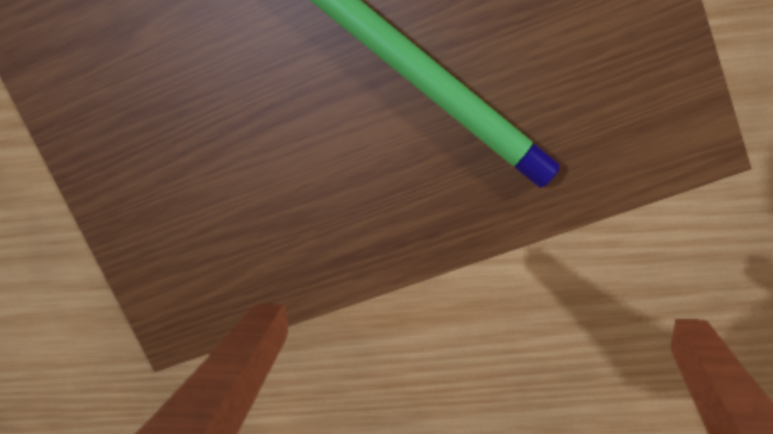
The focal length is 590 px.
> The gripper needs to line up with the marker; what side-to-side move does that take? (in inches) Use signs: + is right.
-1.0
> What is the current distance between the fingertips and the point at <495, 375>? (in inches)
5.5
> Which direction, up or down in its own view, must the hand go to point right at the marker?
up
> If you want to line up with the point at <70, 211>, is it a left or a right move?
left
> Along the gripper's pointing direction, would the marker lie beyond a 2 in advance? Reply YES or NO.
YES
